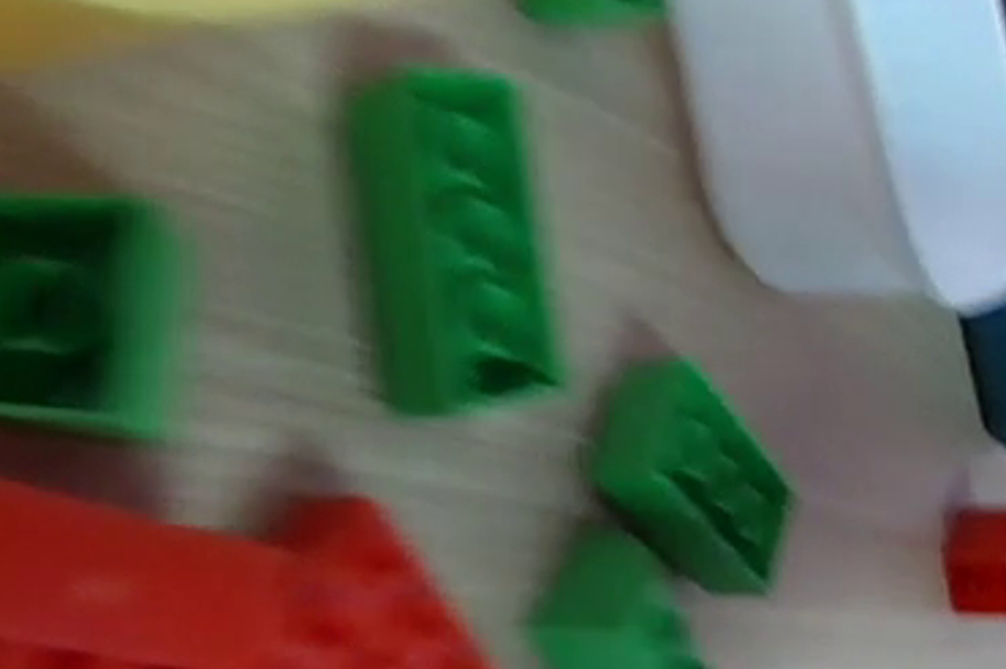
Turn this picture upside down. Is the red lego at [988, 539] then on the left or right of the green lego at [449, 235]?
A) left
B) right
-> A)
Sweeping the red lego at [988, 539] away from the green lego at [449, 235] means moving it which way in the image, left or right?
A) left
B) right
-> B)
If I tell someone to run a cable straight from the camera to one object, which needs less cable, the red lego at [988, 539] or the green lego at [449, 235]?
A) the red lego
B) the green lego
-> B)
